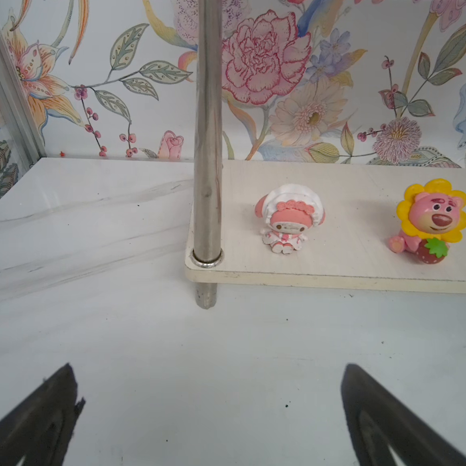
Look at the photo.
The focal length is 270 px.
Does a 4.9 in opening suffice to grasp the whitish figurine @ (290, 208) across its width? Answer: Yep.
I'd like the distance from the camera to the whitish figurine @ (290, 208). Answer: 8.8 in.
